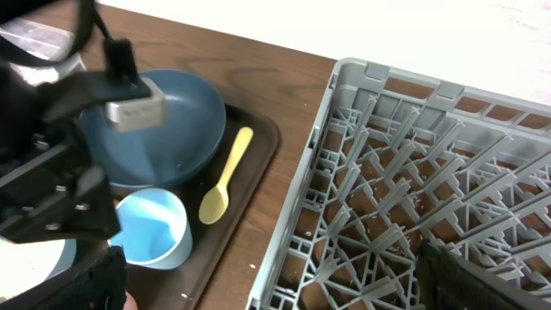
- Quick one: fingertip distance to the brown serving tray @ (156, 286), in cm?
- about 29.3 cm
